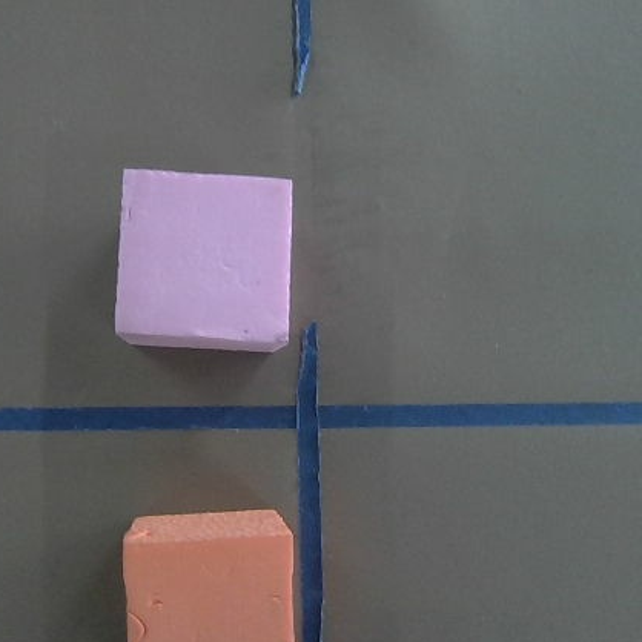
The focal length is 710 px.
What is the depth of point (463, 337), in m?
0.319
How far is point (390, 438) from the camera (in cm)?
31.0
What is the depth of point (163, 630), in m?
0.238
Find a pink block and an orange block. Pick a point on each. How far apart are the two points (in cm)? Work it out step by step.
Pink block: pixel (203, 238), depth ≈ 25.6 cm
Orange block: pixel (209, 576), depth ≈ 24.1 cm
Gap across the image ≈ 11.6 cm
Depth gap = 25.6 - 24.1 = 1.5 cm
Distance = √(gap across the image² + depth gap²) = √(11.6² + 1.5²) = 11.7 cm
